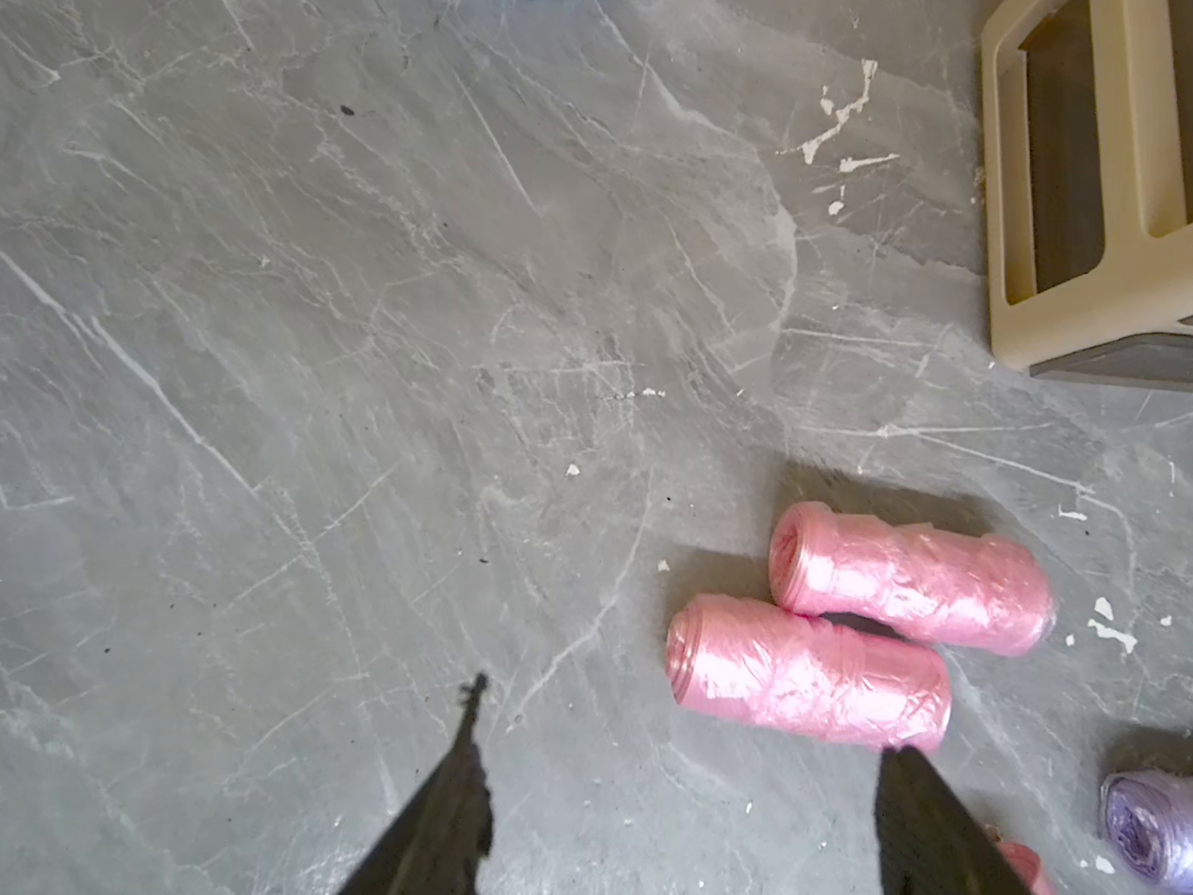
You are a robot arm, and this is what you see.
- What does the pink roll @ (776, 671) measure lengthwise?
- 102 millimetres
